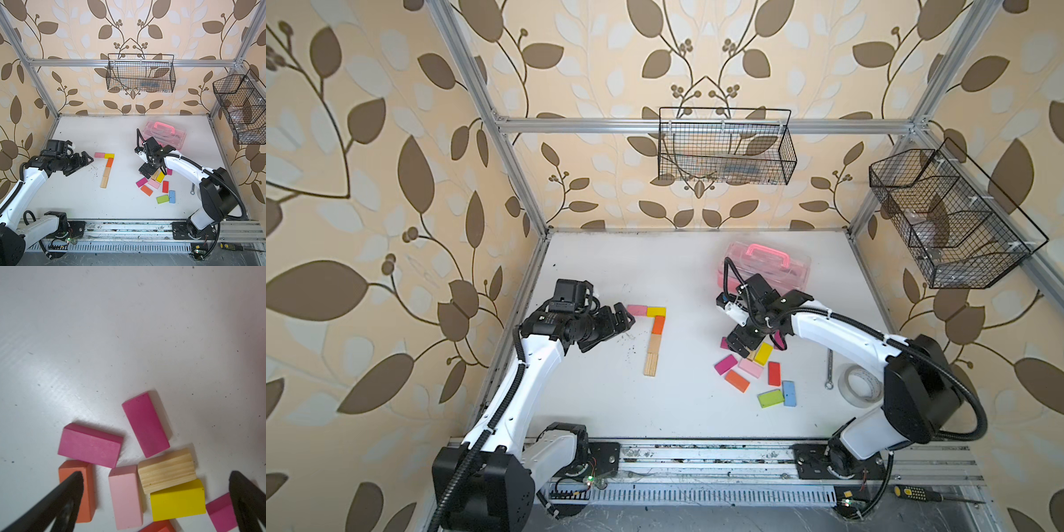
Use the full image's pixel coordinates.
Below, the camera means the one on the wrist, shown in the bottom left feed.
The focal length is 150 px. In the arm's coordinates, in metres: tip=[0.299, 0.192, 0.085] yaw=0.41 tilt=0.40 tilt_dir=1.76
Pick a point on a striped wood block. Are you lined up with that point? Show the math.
Striped wood block: at (166, 471)
Where the gripper would land: (148, 443)
Error right in the picture ~ 0.020 m
Error up in the picture ~ -0.031 m
Picture right, in the arm's axes = (cos(yaw), sin(yaw)) = (cos(0.41), sin(0.41)) = (0.917, 0.399)
Picture up, in the arm's axes = (-sin(yaw), cos(yaw)) = (-0.399, 0.917)
Move = error right * picture right + error up * picture up = 0.020 * (0.917, 0.399) + (-0.031) * (-0.399, 0.917) = (0.031, -0.020) m
Goal = tip + move = (0.299, 0.192) + (0.031, -0.020) = (0.330, 0.172) m
Length of the move = sqrt(0.031**2 + (-0.020)**2) = 0.037 m
Lined up (within 0.02 m)? 0.037 >= 0.02, so no
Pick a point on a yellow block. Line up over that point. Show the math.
Yellow block: at (177, 500)
Where the gripper would land: (148, 443)
Error right in the picture ~ 0.033 m
Error up in the picture ~ -0.064 m
Picture right, in the arm's axes = (cos(yaw), sin(yaw)) = (cos(0.41), sin(0.41)) = (0.917, 0.399)
Picture up, in the arm's axes = (-sin(yaw), cos(yaw)) = (-0.399, 0.917)
Move = error right * picture right + error up * picture up = 0.033 * (0.917, 0.399) + (-0.064) * (-0.399, 0.917) = (0.056, -0.046) m
Goal = tip + move = (0.299, 0.192) + (0.056, -0.046) = (0.355, 0.146) m
Length of the move = sqrt(0.056**2 + (-0.046)**2) = 0.072 m
Already lined up (within 0.02 m)? 0.072 >= 0.02, so no
